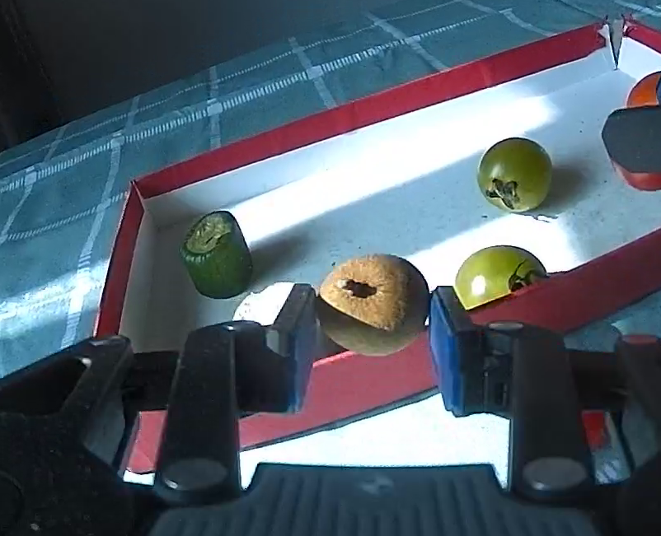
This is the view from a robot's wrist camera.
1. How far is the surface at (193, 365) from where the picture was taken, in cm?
9.5 cm
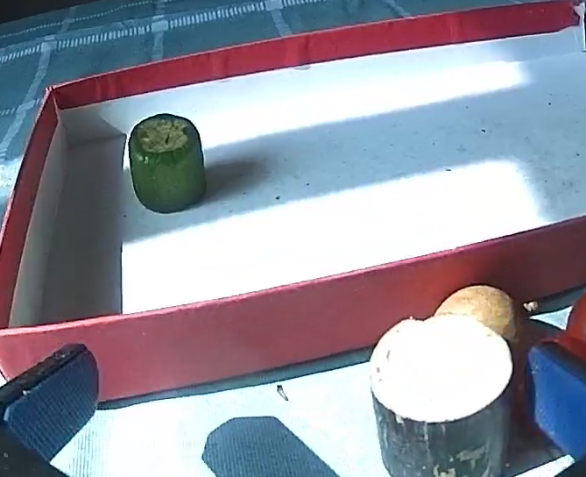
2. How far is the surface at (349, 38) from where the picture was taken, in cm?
33.1 cm
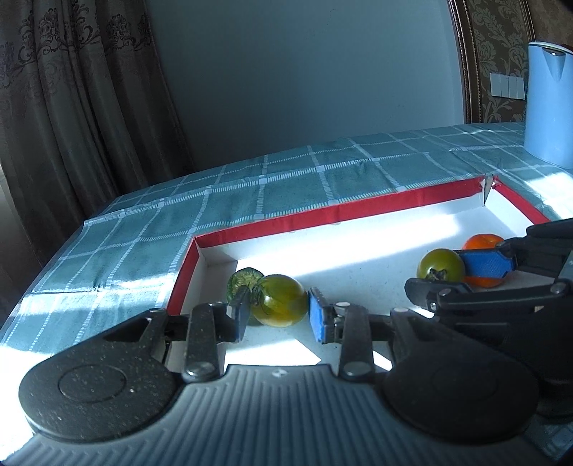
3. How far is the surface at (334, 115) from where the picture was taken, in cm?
98.3 cm
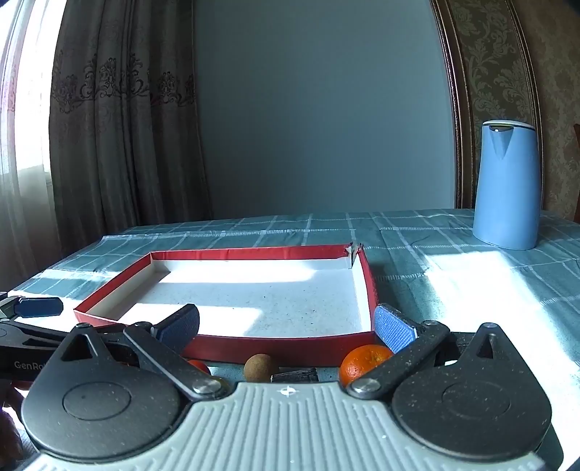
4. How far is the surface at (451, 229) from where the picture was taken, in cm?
54.0 cm
